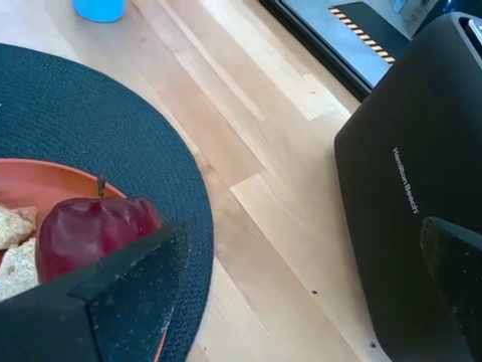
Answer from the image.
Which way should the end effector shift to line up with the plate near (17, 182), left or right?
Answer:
Left
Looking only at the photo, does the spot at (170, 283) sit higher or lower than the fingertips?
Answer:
Lower
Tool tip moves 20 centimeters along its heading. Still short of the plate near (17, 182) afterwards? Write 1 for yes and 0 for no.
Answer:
0
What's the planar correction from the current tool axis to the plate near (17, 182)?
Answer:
Left by 18.8 centimeters, then down by 2.4 centimeters
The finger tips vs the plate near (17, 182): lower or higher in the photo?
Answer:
Lower
